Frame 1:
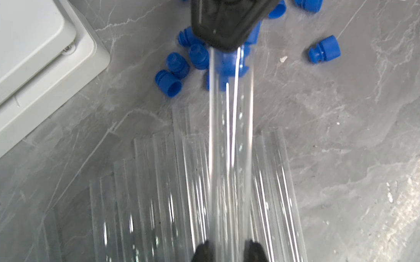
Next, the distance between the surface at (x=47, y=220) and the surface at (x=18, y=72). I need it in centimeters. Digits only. 10.9
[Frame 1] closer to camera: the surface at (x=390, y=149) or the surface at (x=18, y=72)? surface at (x=390, y=149)
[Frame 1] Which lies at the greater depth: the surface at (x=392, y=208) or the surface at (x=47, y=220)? surface at (x=47, y=220)
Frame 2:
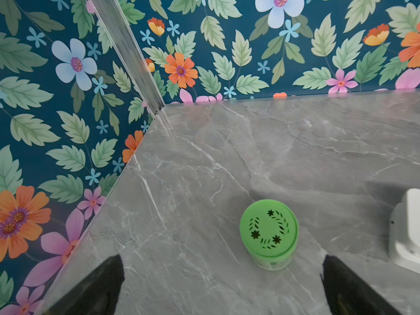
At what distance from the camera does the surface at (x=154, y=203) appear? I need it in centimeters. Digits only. 37.4
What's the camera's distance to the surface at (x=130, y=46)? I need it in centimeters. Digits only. 51.0
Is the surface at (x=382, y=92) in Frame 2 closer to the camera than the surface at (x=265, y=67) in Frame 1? No
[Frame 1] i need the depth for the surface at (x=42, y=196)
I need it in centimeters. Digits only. 22.7
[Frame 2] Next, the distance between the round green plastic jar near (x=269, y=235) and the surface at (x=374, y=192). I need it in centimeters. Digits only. 17.4
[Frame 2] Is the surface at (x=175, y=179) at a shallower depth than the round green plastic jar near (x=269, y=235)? No
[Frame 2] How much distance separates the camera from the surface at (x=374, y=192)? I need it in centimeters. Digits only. 27.5
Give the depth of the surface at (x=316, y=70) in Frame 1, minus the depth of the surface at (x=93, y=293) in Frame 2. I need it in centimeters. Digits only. 11.4
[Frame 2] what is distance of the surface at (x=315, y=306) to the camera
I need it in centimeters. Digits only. 22.3
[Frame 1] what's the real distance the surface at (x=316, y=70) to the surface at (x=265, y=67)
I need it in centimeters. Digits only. 3.9
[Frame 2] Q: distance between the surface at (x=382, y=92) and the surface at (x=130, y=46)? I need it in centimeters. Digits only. 57.7
